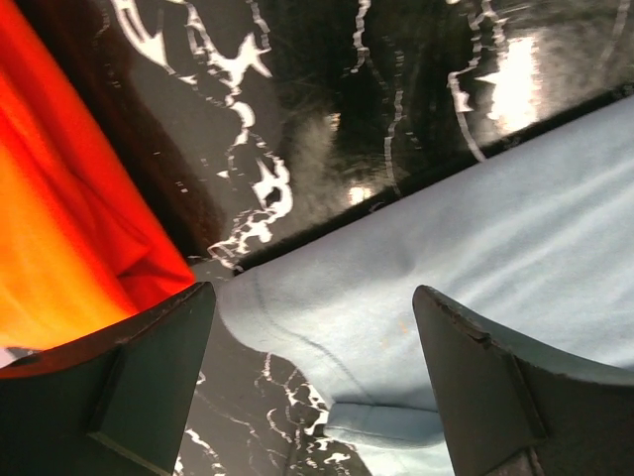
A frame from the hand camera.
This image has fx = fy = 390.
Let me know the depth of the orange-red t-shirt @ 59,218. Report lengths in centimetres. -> 14.2
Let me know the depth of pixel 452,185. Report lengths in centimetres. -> 14.6
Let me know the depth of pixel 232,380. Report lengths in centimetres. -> 24.8
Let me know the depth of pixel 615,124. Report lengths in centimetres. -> 12.4
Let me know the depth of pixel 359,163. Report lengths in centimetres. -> 14.9
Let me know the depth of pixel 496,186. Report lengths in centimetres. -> 14.3
